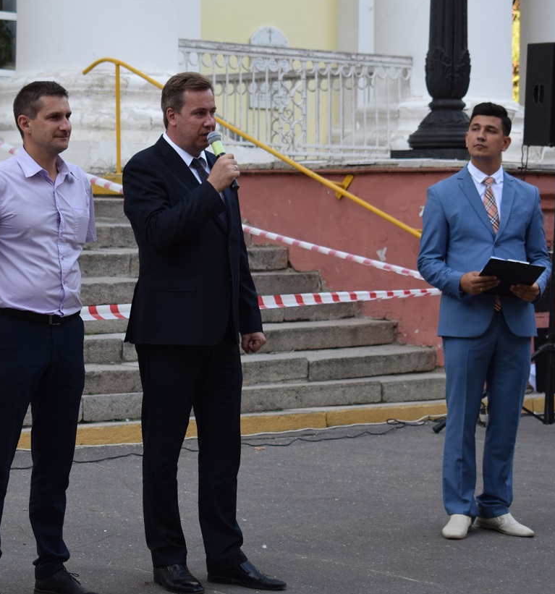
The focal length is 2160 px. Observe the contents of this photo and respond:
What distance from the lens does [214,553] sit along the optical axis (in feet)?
28.4

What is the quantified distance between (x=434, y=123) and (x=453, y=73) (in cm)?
62

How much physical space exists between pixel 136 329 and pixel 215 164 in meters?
0.77

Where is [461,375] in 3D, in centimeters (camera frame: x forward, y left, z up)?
(1025, -87, -37)

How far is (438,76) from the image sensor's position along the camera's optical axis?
17.1 meters

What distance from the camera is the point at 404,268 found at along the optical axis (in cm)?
1758

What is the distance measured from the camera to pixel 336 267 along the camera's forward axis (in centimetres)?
1863

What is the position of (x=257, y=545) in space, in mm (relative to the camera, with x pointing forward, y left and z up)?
(9813, 92, -1133)

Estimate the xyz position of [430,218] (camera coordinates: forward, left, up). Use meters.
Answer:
(10.45, -0.74, 0.38)

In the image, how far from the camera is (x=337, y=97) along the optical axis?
1010 inches

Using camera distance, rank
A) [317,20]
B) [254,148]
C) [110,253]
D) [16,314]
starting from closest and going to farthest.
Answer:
[16,314] < [110,253] < [254,148] < [317,20]

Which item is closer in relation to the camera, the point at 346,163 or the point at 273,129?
the point at 346,163

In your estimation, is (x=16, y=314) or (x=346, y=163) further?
(x=346, y=163)

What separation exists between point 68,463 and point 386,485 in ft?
13.0

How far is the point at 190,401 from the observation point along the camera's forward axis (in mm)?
8614

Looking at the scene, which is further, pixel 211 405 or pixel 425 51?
pixel 425 51

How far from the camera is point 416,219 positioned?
57.4ft

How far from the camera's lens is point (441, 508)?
11.2m

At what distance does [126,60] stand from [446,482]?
424 inches

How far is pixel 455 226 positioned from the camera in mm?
10369

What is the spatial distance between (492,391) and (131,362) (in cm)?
512

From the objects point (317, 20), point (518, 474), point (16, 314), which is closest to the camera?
point (16, 314)

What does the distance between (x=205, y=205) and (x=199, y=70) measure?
1406 cm
